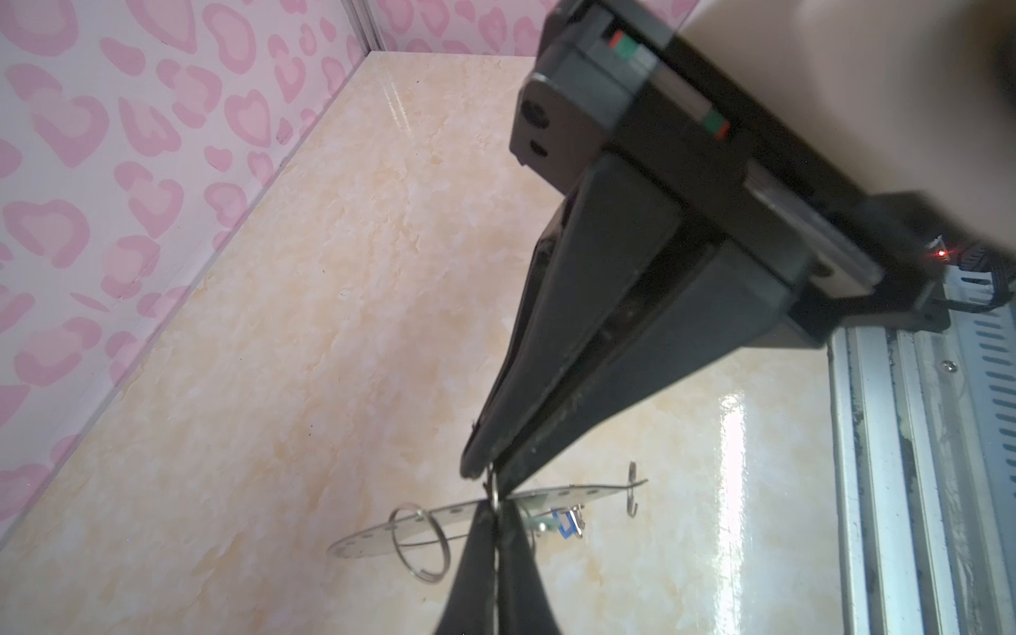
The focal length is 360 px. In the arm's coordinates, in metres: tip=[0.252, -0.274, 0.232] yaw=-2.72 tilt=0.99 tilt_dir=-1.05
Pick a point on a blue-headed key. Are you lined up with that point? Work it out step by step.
Blue-headed key: at (567, 522)
Going straight down, the gripper lands at: (539, 525)
Gap right in the picture ≈ 0.024 m
Gap up in the picture ≈ 0.001 m
Picture right, in the arm's axes = (cos(yaw), sin(yaw)) = (cos(-2.72), sin(-2.72)) = (-0.912, -0.409)
Picture up, in the arm's axes = (-sin(yaw), cos(yaw)) = (0.409, -0.912)
Move = gap right × picture right + gap up × picture up = 0.024 × (-0.912, -0.409) + 0.001 × (0.409, -0.912) = (-0.021, -0.011) m
Target = tip + move = (0.252, -0.274) + (-0.021, -0.011) = (0.231, -0.285) m
Distance to move = √((-0.021)² + (-0.011)²) = 0.024 m
Lined up (within 0.02 m)? 0.024 ≥ 0.02, so no
